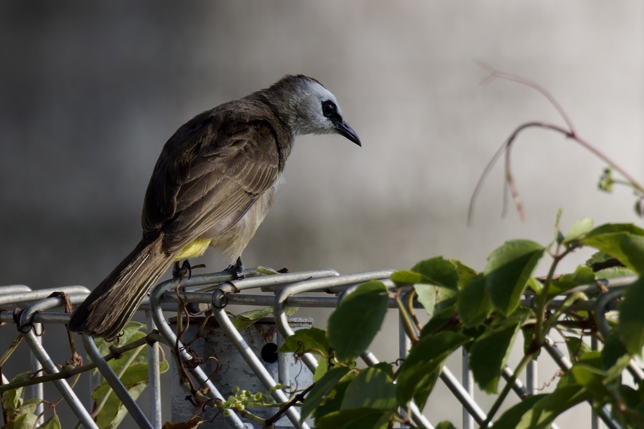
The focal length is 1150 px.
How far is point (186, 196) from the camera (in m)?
0.523
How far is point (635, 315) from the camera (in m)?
0.245
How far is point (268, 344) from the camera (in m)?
0.379
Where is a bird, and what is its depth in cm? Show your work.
Pixel: (211, 190)
Opposite edges: (77, 332), (315, 80)
Span in pixels = √((315 − 77)² + (332 − 80)²) = 347 px
True span ≈ 16.8 cm
Depth = focal length × true span / span in pixels = 1150 × 16.8 / 347 = 55.7 cm
